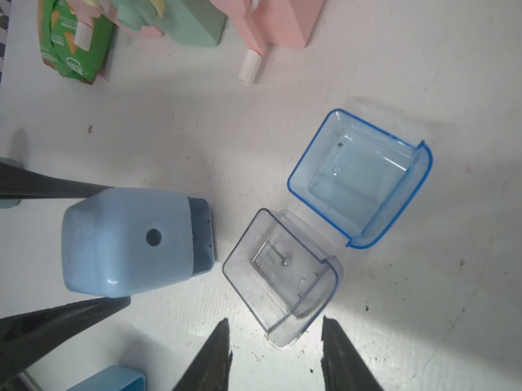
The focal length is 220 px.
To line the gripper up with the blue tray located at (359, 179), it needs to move 5.6cm to the right.
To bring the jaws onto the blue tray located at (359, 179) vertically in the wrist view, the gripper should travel 3.9cm up.
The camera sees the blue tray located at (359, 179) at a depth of 13.3cm.
